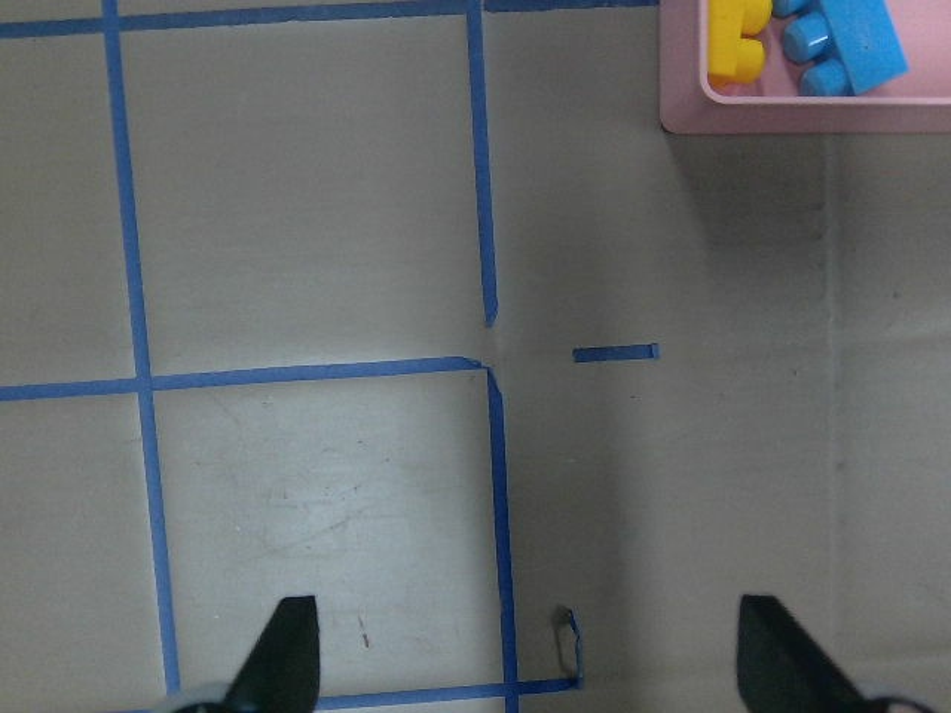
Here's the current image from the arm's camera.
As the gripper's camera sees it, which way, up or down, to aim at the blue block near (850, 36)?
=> up
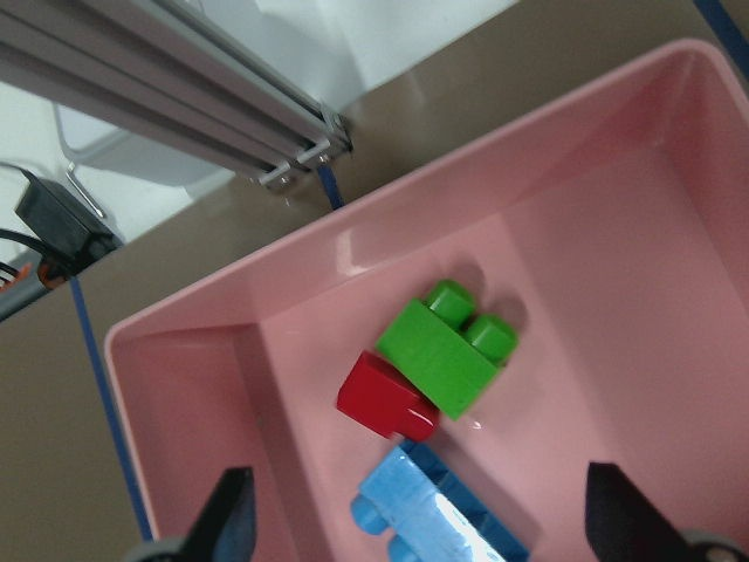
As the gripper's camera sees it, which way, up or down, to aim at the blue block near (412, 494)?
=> down
